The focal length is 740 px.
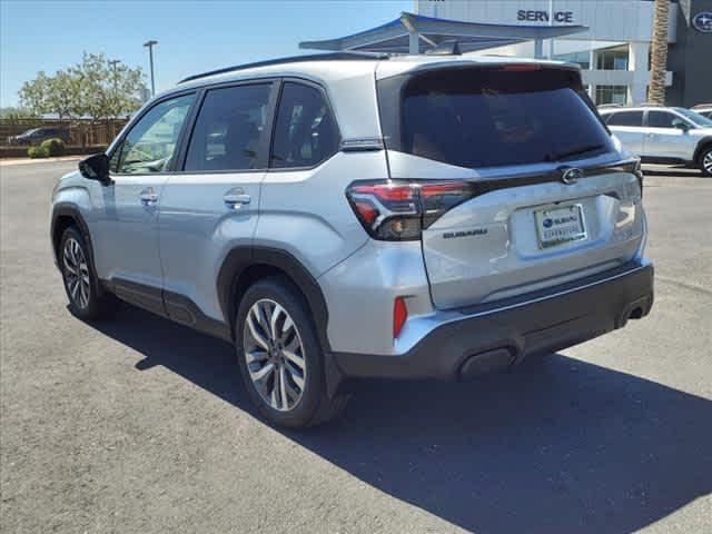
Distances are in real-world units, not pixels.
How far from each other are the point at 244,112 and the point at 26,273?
208 inches

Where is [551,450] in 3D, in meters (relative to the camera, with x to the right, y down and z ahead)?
(0.94, 0.89, 3.56)

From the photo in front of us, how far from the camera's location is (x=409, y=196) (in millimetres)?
3090

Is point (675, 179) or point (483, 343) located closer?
point (483, 343)

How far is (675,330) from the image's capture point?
5.33m

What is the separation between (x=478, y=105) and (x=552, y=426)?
5.56 feet

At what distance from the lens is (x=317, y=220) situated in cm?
341

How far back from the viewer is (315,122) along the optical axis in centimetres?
360

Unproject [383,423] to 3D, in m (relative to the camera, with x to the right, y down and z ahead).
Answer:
(0.15, 0.85, 3.98)

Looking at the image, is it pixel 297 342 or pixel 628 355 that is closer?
pixel 297 342

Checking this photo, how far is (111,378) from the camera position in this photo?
4.84m

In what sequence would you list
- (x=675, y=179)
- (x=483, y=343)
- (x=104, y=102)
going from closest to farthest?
(x=483, y=343) < (x=675, y=179) < (x=104, y=102)

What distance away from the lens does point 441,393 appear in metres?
4.36

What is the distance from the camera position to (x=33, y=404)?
446cm

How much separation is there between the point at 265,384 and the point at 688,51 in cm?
4930

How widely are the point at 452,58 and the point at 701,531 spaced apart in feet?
7.54

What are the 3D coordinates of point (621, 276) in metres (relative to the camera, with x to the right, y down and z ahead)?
(1.34, 0.05, 3.73)

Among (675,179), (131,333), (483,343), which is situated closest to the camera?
(483,343)

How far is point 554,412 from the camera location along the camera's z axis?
4.01 m

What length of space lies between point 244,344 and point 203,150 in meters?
1.21

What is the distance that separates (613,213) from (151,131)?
3.06m

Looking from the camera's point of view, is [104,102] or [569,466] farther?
[104,102]

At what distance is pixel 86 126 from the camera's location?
4766cm
